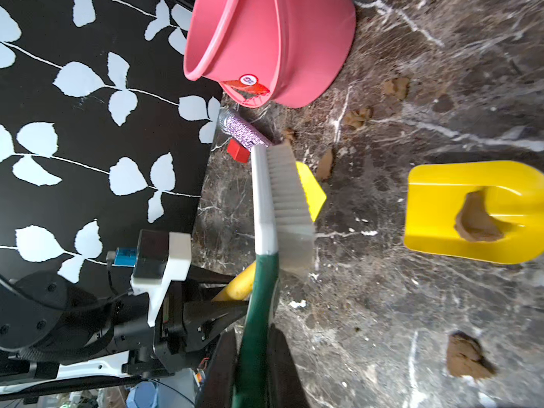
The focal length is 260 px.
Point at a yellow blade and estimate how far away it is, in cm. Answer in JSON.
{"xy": [535, 215], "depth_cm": 16.7}
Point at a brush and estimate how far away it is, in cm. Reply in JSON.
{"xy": [282, 221], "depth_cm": 11.8}
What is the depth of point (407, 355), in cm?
22.2
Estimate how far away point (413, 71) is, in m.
0.267
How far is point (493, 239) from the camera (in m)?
0.178
